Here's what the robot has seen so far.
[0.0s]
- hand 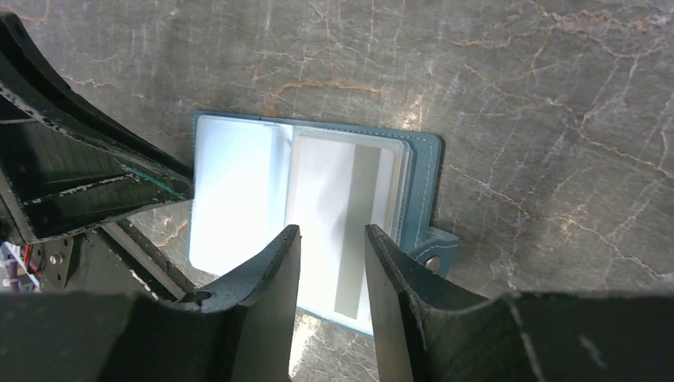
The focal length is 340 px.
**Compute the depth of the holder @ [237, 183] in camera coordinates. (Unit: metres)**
0.198

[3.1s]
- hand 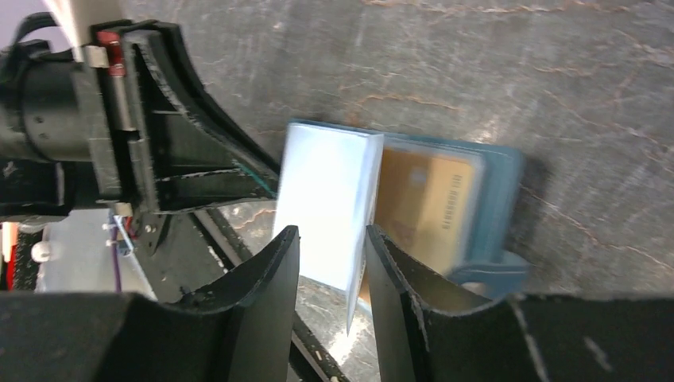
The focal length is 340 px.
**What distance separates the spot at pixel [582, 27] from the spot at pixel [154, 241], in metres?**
0.392

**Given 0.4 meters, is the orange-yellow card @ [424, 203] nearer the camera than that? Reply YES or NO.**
YES

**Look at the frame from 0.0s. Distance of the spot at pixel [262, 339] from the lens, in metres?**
0.070

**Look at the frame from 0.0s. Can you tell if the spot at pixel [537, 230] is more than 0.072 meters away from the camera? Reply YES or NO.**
YES

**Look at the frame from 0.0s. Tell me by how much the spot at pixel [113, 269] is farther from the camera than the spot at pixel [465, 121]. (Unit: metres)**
0.142

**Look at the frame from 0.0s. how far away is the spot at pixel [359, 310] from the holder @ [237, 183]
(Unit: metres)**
0.097

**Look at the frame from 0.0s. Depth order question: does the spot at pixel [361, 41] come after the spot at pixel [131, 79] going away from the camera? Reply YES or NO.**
NO

